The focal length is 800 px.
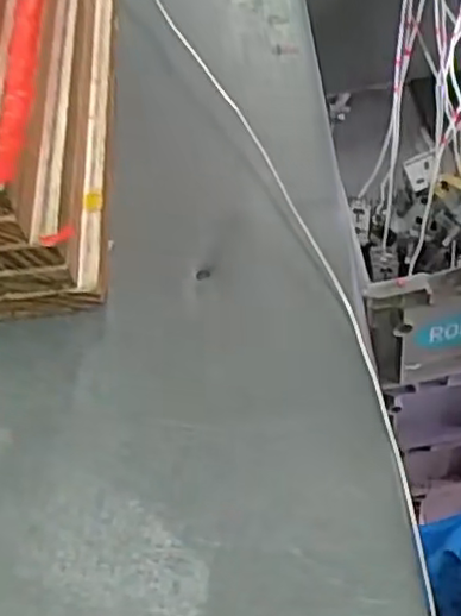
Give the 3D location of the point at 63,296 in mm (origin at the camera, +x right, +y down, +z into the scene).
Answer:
(-82, -4, 409)

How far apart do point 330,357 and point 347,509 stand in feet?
0.255

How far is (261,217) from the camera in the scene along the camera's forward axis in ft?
1.456

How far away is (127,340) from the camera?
1.341ft

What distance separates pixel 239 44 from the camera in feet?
1.718

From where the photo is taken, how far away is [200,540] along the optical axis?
1.109ft

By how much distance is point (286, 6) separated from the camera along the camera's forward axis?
552 mm

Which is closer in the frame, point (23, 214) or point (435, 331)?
point (23, 214)

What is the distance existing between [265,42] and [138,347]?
0.238 metres

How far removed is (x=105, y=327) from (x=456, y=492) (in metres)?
0.600

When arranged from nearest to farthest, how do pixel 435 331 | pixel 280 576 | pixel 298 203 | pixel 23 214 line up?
pixel 280 576, pixel 23 214, pixel 298 203, pixel 435 331

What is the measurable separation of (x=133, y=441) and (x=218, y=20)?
0.292 metres

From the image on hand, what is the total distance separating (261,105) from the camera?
475 mm

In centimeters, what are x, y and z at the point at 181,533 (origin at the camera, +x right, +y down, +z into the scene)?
(-2.1, 9.7, 34.1)

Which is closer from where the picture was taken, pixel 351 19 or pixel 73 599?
pixel 73 599

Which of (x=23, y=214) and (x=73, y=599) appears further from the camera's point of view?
(x=23, y=214)

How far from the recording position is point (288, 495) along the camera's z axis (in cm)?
34.7

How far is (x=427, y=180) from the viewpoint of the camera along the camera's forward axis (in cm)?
71.3

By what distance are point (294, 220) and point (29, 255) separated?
138mm

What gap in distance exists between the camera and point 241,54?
0.517 meters

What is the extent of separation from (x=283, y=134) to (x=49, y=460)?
22.1cm

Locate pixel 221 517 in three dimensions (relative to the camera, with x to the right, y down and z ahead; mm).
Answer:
(-4, 92, 344)

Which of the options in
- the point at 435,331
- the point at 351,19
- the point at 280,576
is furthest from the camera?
the point at 351,19
